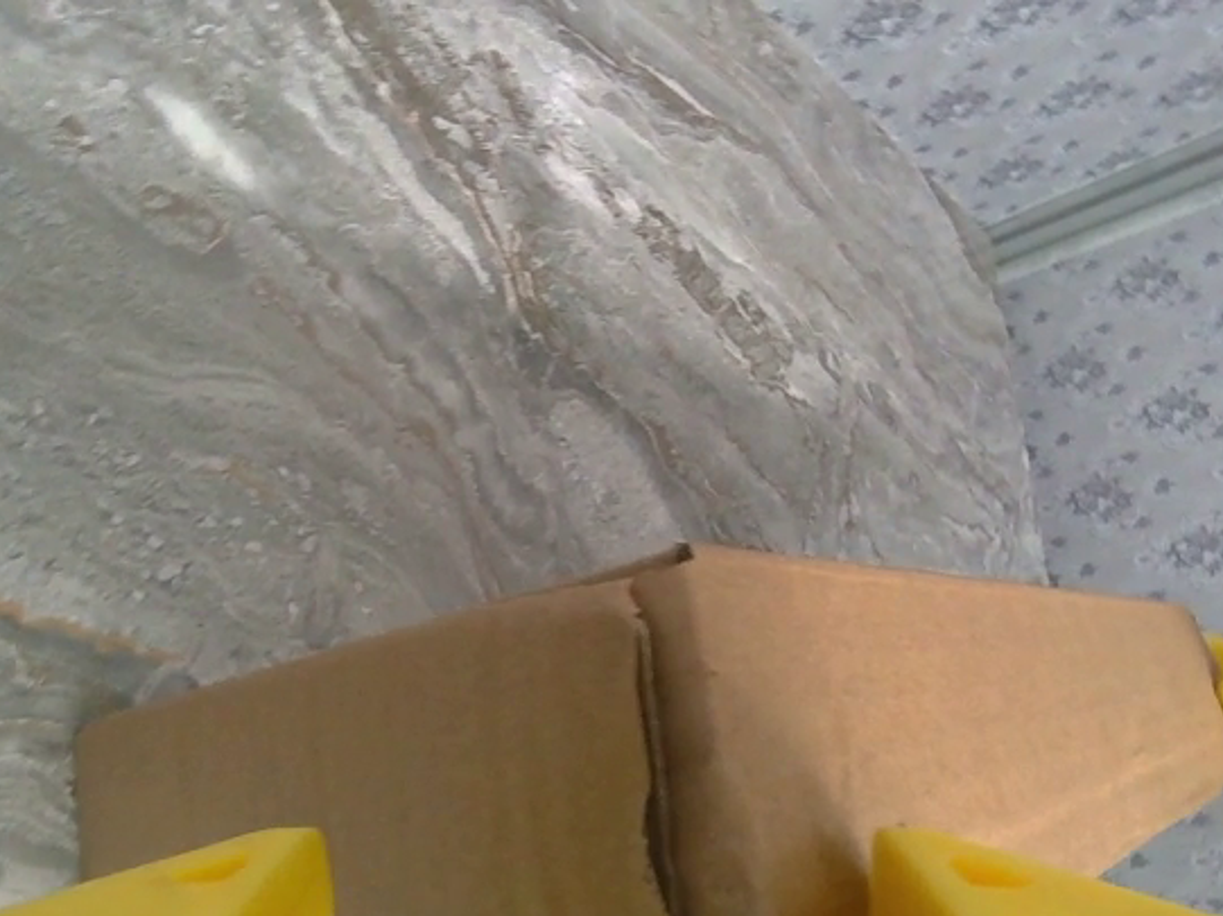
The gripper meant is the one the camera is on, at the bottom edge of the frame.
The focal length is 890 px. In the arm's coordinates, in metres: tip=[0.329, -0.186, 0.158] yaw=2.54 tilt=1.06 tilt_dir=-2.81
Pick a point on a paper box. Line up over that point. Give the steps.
Paper box: at (525, 792)
Going straight down, the gripper lands at: (593, 878)
Offset right in the picture ≈ -0.003 m
Offset up in the picture ≈ 0.009 m
Picture right, in the arm's axes = (cos(yaw), sin(yaw)) = (cos(2.54), sin(2.54)) = (-0.824, 0.566)
Picture up, in the arm's axes = (-sin(yaw), cos(yaw)) = (-0.566, -0.824)
Move = offset right × picture right + offset up × picture up = -0.003 × (-0.824, 0.566) + 0.009 × (-0.566, -0.824) = (-0.003, -0.009) m
New position = tip + move = (0.329, -0.186) + (-0.003, -0.009) = (0.326, -0.195) m
Distance to move = √((-0.003)² + (-0.009)²) = 0.009 m
Lined up before the move (within 0.02 m)? 0.009 < 0.02, so yes
